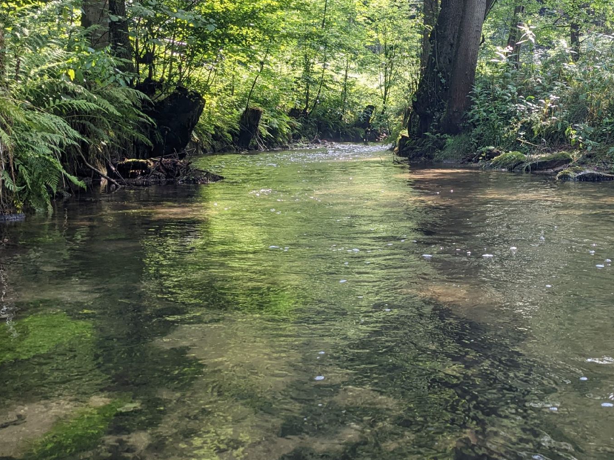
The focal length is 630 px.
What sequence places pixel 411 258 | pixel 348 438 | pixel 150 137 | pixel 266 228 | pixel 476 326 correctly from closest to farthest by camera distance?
1. pixel 348 438
2. pixel 476 326
3. pixel 411 258
4. pixel 266 228
5. pixel 150 137

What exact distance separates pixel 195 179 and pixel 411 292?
249 inches

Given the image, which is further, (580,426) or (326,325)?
(326,325)

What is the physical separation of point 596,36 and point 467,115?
296cm

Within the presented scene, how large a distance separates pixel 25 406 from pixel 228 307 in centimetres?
126

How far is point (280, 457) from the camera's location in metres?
1.92

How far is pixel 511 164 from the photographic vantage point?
11.5 meters

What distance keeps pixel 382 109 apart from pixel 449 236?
24201 millimetres

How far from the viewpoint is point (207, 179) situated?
957 centimetres

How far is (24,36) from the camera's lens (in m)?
6.69

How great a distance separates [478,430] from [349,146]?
817 inches

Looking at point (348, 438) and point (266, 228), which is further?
point (266, 228)

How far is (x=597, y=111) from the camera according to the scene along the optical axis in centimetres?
1091

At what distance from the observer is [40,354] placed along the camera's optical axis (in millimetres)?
2692

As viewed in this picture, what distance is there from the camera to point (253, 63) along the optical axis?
13.0 m

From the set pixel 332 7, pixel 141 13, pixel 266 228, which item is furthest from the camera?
pixel 332 7

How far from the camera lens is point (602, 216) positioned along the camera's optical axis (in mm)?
6067

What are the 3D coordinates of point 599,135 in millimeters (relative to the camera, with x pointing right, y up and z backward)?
(5009, 1622, -10753)

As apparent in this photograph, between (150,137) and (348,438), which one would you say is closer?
(348,438)

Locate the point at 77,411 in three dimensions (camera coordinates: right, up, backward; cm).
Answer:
(-79, -63, -219)

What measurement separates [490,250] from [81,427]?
11.0ft

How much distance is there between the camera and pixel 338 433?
2.05m

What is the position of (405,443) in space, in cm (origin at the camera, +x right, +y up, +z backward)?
(31, -67, -199)
